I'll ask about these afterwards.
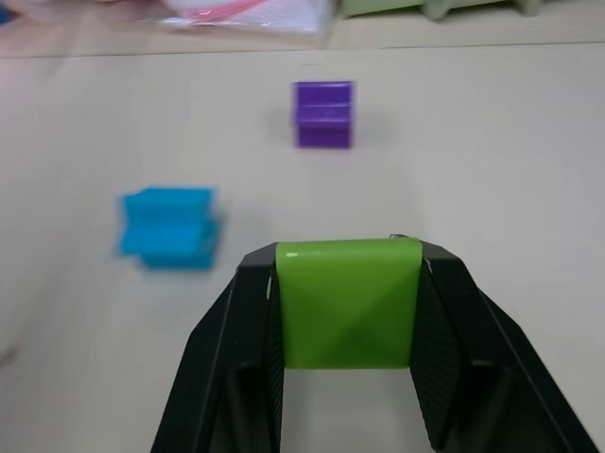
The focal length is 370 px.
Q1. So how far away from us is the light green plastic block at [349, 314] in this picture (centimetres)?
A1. 7.8 centimetres

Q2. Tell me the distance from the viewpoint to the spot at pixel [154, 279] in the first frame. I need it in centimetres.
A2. 15.8 centimetres

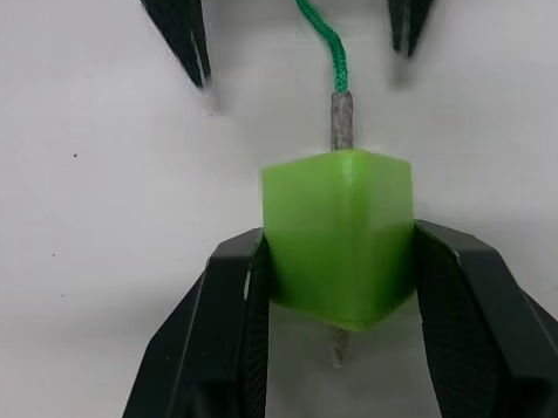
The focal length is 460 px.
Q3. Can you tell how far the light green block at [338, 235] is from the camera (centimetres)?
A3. 7.9 centimetres

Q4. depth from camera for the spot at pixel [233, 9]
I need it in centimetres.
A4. 11.6 centimetres

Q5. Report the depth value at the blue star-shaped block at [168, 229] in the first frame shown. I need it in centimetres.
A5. 14.1 centimetres

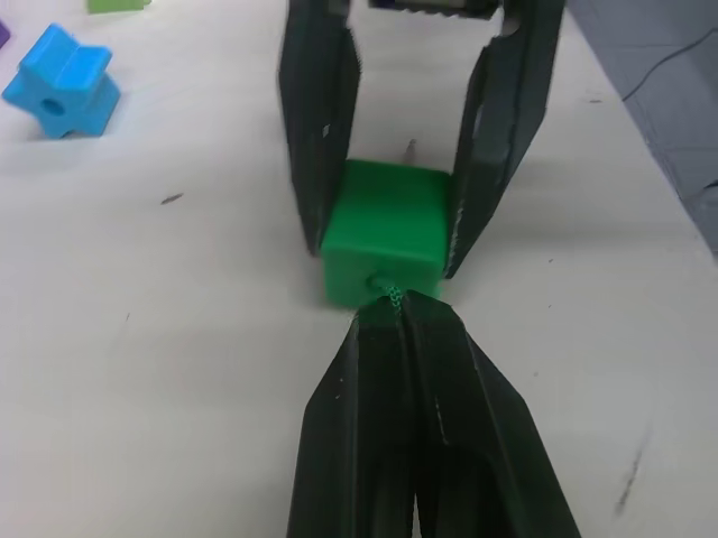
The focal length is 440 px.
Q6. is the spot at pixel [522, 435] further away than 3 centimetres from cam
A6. Yep

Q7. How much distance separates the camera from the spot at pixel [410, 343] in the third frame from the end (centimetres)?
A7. 8.0 centimetres

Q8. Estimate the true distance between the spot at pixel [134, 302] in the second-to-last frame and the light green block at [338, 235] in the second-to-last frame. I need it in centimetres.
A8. 5.1 centimetres

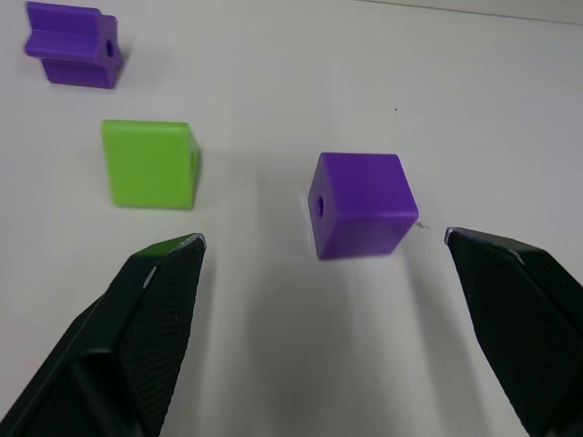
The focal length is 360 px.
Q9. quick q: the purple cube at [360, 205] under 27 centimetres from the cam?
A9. Yep

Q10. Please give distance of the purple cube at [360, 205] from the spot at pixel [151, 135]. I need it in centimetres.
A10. 7.3 centimetres

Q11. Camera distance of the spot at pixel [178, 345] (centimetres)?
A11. 8.2 centimetres

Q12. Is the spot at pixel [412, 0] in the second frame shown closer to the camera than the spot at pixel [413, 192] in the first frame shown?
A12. Yep

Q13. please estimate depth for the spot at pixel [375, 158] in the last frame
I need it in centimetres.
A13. 12.8 centimetres

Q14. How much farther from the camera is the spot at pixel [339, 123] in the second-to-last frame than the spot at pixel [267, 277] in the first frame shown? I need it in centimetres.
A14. 3.1 centimetres

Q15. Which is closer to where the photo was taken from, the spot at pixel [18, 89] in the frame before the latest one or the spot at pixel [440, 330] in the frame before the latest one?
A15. The spot at pixel [440, 330] in the frame before the latest one

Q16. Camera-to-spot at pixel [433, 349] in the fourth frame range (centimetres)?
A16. 12.3 centimetres

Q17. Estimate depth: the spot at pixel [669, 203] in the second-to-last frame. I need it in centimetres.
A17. 13.4 centimetres

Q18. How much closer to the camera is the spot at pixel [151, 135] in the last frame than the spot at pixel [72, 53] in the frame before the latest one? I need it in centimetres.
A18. 4.7 centimetres

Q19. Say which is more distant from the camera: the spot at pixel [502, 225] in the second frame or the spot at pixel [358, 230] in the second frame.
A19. The spot at pixel [502, 225] in the second frame

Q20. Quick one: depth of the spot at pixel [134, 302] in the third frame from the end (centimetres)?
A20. 10.2 centimetres

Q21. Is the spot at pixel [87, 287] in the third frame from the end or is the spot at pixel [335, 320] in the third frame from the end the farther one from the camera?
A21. The spot at pixel [87, 287] in the third frame from the end

